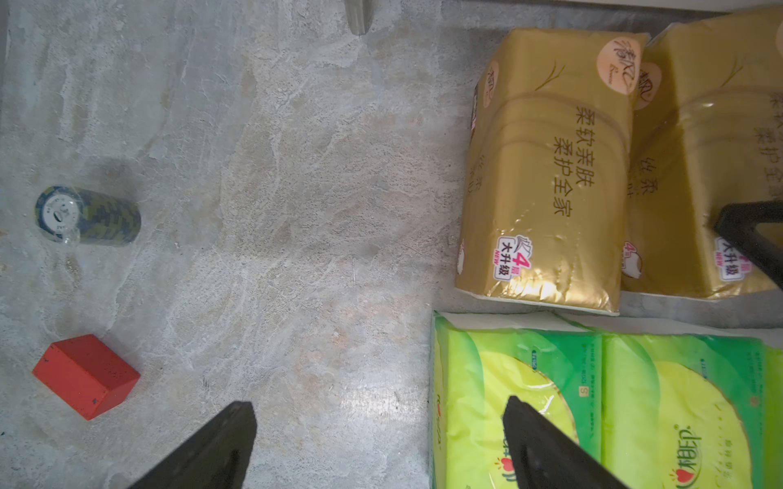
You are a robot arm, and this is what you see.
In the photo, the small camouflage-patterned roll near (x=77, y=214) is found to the left of the gripper.
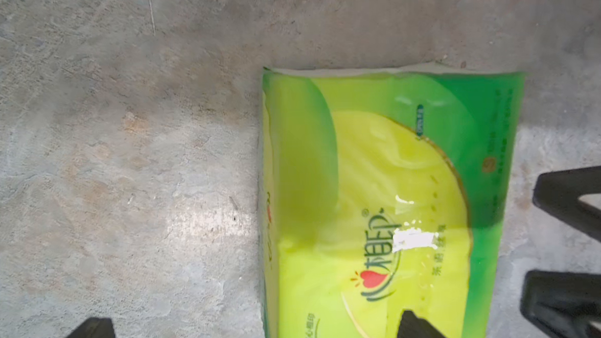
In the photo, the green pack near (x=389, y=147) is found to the right of the gripper.
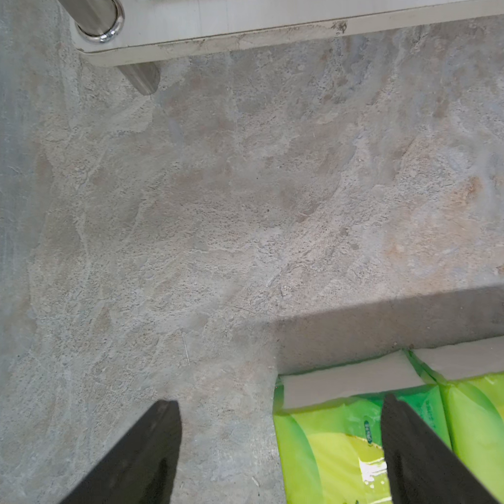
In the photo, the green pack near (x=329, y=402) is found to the right of the gripper.
